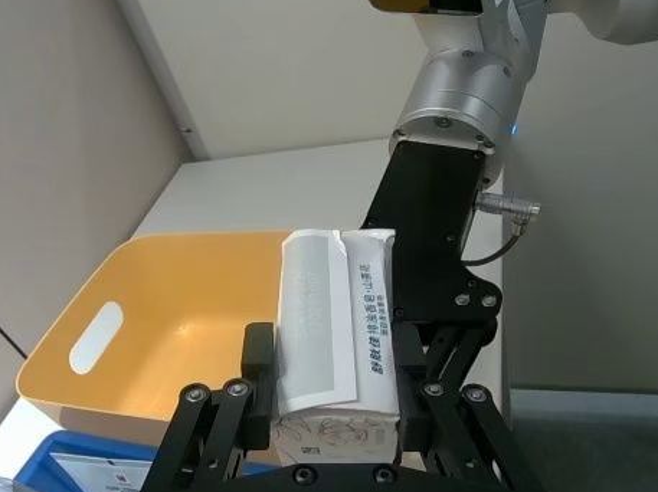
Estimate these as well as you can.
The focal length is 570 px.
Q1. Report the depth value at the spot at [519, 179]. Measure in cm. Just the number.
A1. 86.2

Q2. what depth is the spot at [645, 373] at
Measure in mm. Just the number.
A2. 1110

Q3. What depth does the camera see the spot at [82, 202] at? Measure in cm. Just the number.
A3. 69.7

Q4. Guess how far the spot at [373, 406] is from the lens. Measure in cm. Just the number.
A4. 15.3

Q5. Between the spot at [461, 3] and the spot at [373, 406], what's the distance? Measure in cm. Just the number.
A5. 15.8

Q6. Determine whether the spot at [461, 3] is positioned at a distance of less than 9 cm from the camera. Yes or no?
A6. No.

